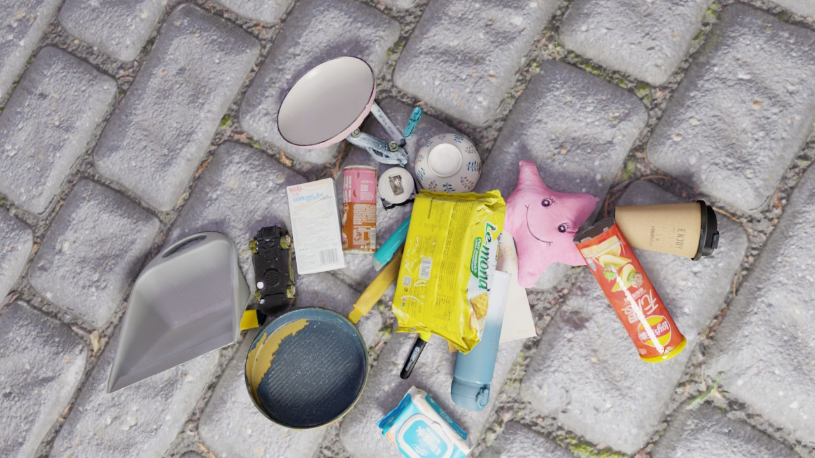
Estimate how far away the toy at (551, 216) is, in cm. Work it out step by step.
Edges: (529, 161), (529, 288)
Real size across the view ~ 20.3 cm
Size in pixels = 288 - 161 = 127 px
Focal length ~ 580 px
Distance from the camera = focal length * real size / size in pixels = 580 * 20.3 / 127 = 92.7 cm
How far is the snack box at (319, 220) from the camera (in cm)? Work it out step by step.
Edges: (309, 182), (321, 272)
Real size across the view ~ 15.8 cm
Size in pixels = sqrt((321 - 309)**2 + (272 - 182)**2) = 91 px
Distance from the camera = focal length * real size / size in pixels = 580 * 15.8 / 91 = 100.7 cm
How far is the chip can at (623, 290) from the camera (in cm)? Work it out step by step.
Edges: (590, 227), (670, 358)
Real size across the view ~ 23.0 cm
Size in pixels = sqrt((670 - 590)**2 + (358 - 227)**2) = 153 px
Distance from the camera = focal length * real size / size in pixels = 580 * 23.0 / 153 = 87.2 cm
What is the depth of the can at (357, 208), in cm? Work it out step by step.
Edges: (359, 165), (359, 253)
Real size across the view ~ 14.8 cm
Size in pixels = 253 - 165 = 88 px
Distance from the camera = focal length * real size / size in pixels = 580 * 14.8 / 88 = 97.5 cm
